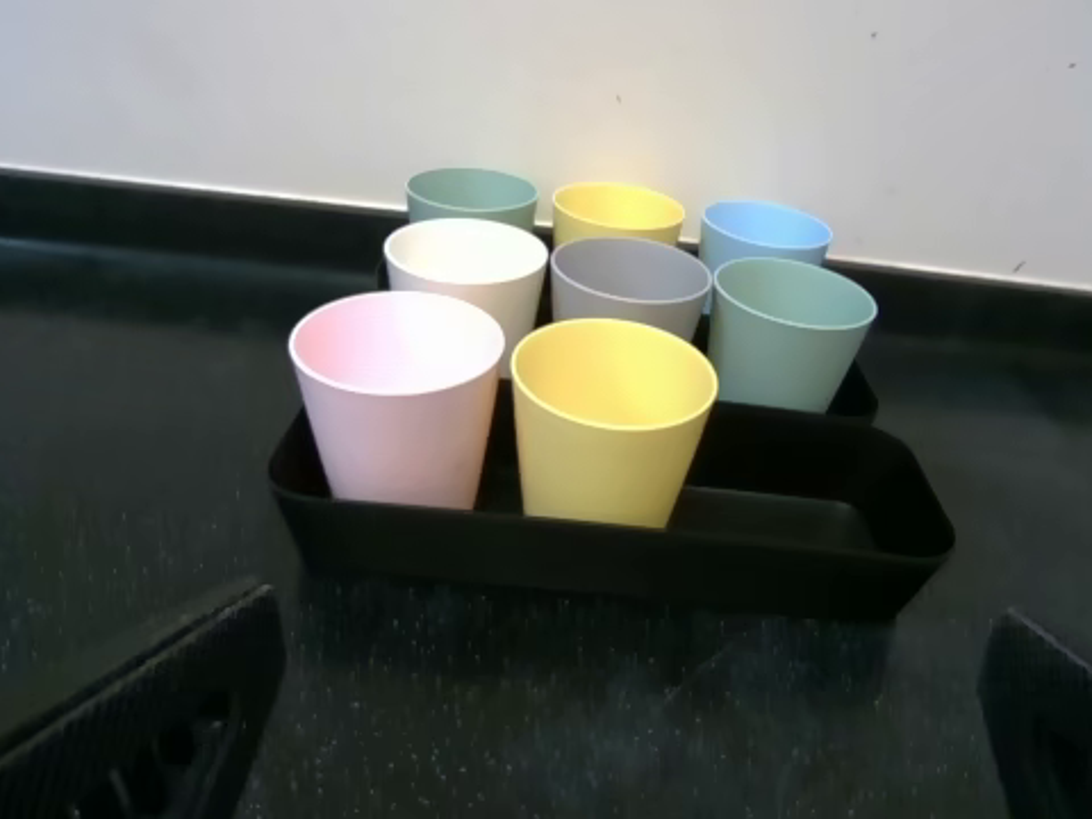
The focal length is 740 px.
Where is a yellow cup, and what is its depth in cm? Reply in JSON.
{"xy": [613, 378], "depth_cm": 31.4}
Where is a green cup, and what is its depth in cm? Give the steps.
Pixel: (779, 340)
Endpoints: (711, 324), (860, 343)
Size in pixels = √((860 − 711)² + (343 − 324)²) = 150 px
Actual size ≈ 6.9 cm
Depth = focal length × actual size ÷ size in pixels = 740 × 6.9 ÷ 150 = 34.0 cm
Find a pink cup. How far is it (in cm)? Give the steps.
Pixel: (394, 351)
Endpoints: (384, 502), (401, 291)
Size in pixels = √((401 − 384)² + (502 − 291)²) = 212 px
Actual size ≈ 8.5 cm
Depth = focal length × actual size ÷ size in pixels = 740 × 8.5 ÷ 212 = 29.7 cm
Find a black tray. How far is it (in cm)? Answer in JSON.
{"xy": [783, 510], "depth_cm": 35.5}
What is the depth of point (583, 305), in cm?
33.9
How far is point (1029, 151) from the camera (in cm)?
46.5
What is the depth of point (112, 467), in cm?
33.0
